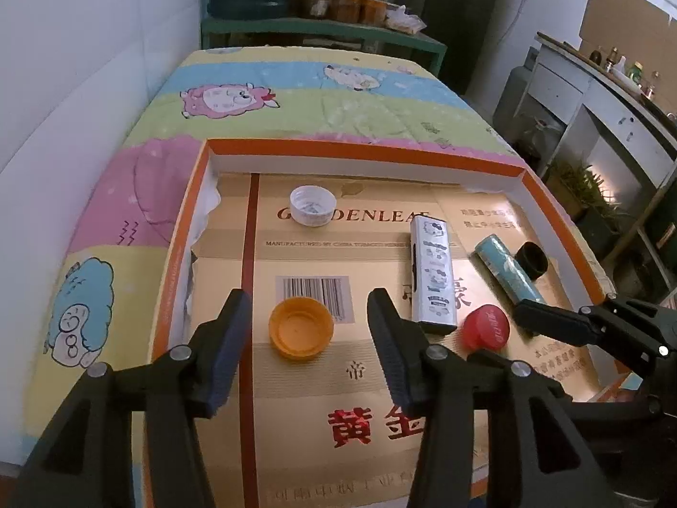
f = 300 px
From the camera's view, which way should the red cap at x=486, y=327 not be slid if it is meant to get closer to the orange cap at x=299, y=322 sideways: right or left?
Right.

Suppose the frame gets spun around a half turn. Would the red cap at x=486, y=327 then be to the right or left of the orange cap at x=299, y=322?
Left.

